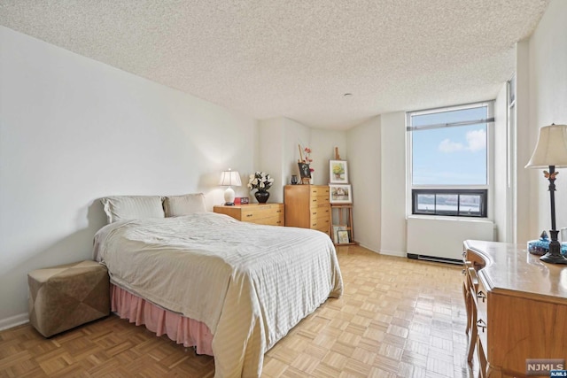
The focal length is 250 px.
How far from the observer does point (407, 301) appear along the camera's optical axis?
2615 millimetres

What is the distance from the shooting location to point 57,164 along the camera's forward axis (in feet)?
7.87

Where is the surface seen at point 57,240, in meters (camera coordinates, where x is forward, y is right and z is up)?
(2.40, -2.17, -0.49)

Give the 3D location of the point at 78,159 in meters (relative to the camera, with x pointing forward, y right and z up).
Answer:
(2.54, -2.08, 0.30)

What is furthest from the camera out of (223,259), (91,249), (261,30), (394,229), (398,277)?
(394,229)

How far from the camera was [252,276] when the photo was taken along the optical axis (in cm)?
162

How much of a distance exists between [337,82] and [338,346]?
9.25 ft

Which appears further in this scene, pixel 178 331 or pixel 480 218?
pixel 480 218

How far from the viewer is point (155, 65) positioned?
9.00 ft

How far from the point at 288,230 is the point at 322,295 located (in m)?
0.71

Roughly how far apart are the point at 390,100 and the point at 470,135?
143 cm

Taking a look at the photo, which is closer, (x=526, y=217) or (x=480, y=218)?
(x=526, y=217)

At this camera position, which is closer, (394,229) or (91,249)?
(91,249)

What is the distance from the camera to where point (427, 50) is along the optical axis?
2387 millimetres

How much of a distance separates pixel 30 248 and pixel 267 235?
2123mm

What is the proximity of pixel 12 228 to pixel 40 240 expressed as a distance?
0.22 m

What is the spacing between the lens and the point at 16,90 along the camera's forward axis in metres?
2.18

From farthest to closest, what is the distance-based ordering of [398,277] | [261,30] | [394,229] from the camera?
1. [394,229]
2. [398,277]
3. [261,30]

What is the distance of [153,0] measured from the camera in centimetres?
178

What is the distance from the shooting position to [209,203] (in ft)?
12.9

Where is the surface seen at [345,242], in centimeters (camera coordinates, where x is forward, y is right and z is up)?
(512, 126, -109)

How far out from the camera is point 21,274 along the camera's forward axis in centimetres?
220

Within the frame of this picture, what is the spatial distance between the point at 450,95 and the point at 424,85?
0.64 m
